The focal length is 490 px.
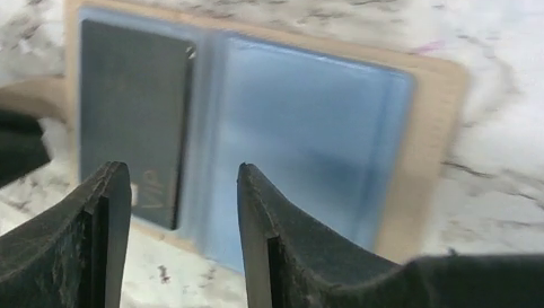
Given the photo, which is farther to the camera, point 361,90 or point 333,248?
point 361,90

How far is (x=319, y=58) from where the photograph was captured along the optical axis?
0.17 meters

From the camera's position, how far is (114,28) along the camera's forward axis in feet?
0.64

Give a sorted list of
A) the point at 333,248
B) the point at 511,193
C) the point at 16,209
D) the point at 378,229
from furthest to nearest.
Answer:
1. the point at 16,209
2. the point at 378,229
3. the point at 511,193
4. the point at 333,248

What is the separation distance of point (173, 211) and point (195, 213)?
12 millimetres

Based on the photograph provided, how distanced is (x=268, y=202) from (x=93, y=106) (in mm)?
134

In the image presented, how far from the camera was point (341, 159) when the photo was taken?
6.84 inches

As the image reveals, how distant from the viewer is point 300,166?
180mm

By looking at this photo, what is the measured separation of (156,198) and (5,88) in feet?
0.36

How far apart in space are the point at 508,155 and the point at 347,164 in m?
0.05

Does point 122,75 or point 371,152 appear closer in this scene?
point 371,152

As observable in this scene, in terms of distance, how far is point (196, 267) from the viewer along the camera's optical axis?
0.742 feet

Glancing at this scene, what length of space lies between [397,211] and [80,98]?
0.14 meters

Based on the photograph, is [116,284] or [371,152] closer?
[116,284]

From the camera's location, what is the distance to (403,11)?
0.511 ft

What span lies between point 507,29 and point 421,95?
0.03m

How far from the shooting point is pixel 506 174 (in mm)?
161

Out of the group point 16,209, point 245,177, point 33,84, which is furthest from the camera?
point 16,209

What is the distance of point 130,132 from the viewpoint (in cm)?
20.7

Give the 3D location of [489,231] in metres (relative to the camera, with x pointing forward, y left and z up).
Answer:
(0.169, -0.068, -0.024)

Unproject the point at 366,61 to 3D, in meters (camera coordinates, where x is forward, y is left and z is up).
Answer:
(0.165, -0.030, 0.031)

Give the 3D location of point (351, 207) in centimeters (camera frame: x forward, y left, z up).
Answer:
(18.0, -2.7, -1.8)

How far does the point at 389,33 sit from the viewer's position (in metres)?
0.16
